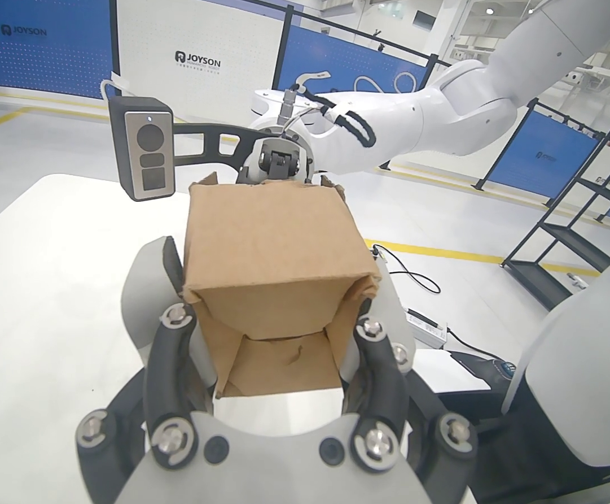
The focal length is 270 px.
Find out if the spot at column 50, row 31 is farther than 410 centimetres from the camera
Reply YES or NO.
NO
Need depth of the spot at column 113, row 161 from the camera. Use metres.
1.741 metres from the camera.
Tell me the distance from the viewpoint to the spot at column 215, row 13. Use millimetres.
About 2129 millimetres from the camera.
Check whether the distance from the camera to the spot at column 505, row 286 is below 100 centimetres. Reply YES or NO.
NO
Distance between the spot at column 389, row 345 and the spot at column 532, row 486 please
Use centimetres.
About 76.5 centimetres, straight-line.
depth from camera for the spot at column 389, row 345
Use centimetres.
Roughly 8.6 centimetres from the viewpoint.
